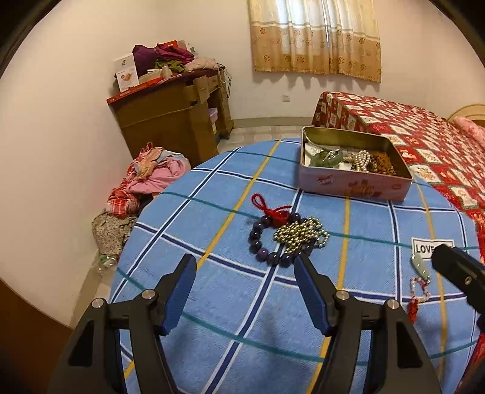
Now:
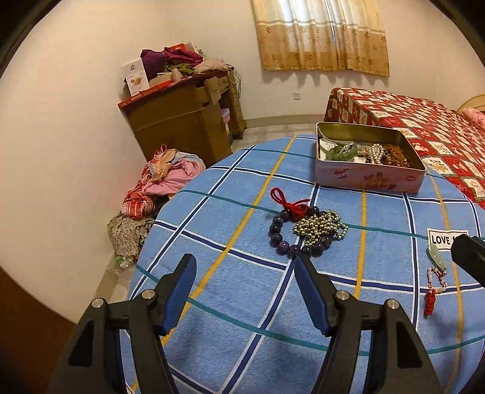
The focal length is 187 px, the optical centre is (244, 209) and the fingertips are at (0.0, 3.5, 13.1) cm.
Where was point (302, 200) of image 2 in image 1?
[283, 206]
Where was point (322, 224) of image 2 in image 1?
[303, 232]
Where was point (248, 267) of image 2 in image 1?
[227, 273]
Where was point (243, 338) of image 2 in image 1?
[221, 345]
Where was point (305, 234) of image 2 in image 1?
[285, 241]
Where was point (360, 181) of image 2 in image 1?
[344, 188]
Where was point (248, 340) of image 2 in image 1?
[226, 347]
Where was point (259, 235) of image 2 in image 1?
[239, 241]
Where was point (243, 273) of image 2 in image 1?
[222, 279]
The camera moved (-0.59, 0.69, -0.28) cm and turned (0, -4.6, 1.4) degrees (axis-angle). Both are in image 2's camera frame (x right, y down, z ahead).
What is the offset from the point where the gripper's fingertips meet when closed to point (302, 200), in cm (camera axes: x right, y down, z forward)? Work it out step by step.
In image 1: (283, 206)
Lens distortion: small
With the camera's turn undone = (283, 206) rotated by (0, 4.6, -1.4) degrees = (299, 205)
Shift in y = 205 - 200 = 5 px, too small to triangulate
Depth by eye ≈ 25.5 cm
Right of the camera ≈ 8.2 cm
Down from the camera ≈ -1.2 cm
From the fingertips = (right, down, depth) - fingertips = (8.2, -1.2, 25.5) - (0.0, 3.5, 13.1) = (8.2, -4.7, 12.4) cm
Between the fingers? no
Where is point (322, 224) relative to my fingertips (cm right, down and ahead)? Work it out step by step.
In image 1: (303, 232)
Lens distortion: small
With the camera's turn undone = (303, 232) rotated by (0, 4.6, -1.4) degrees = (321, 231)
Shift in y = 231 - 224 = 7 px, too small to triangulate
Depth by eye ≈ 20.8 cm
Right of the camera ≈ 9.3 cm
Down from the camera ≈ 1.9 cm
From the fingertips = (right, down, depth) - fingertips = (9.3, 1.9, 20.8) - (0.0, 3.5, 13.1) = (9.3, -1.6, 7.7) cm
Between the fingers? no
